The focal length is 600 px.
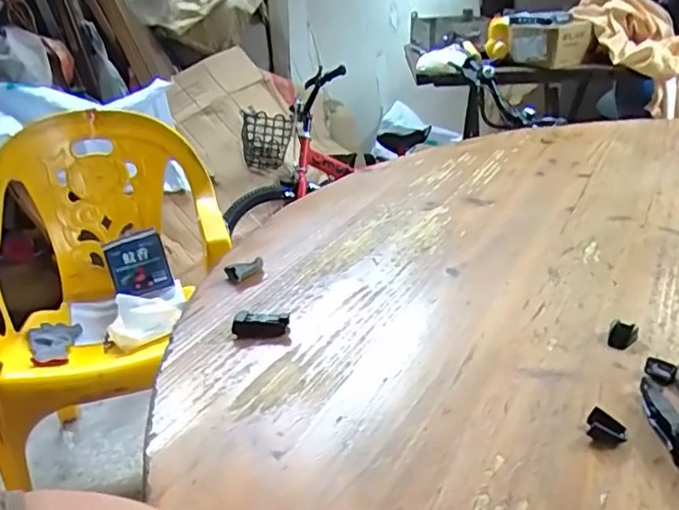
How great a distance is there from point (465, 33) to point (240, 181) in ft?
3.679

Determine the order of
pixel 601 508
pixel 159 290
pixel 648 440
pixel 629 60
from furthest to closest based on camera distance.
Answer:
1. pixel 629 60
2. pixel 159 290
3. pixel 648 440
4. pixel 601 508

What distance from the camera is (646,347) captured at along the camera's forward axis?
449 millimetres

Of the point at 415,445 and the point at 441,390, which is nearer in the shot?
the point at 415,445

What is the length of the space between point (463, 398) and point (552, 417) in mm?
58

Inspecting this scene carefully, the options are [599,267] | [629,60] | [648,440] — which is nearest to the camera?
[648,440]

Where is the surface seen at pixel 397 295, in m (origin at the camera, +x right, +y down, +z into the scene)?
(0.052, 0.037, 0.542)

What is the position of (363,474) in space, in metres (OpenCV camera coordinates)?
(0.014, 0.130, 0.356)

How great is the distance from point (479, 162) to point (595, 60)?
5.137 feet

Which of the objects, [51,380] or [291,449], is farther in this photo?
[51,380]

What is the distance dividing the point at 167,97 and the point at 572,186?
2.099 m

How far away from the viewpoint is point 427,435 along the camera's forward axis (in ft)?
1.253

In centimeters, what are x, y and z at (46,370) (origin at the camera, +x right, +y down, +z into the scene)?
(-60.6, 23.8, 124.2)

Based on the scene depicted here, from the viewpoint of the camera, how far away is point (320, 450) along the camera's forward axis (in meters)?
0.376

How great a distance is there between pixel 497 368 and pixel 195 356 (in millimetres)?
235

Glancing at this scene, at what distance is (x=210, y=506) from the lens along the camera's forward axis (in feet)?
1.114

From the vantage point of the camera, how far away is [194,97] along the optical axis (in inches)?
108.42

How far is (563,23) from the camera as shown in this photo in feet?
6.976

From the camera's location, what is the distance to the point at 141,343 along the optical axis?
1.294 metres

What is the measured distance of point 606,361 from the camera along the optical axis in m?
0.435

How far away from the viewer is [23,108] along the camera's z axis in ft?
8.008

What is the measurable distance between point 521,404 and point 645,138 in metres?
0.725

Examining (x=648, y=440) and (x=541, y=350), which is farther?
(x=541, y=350)
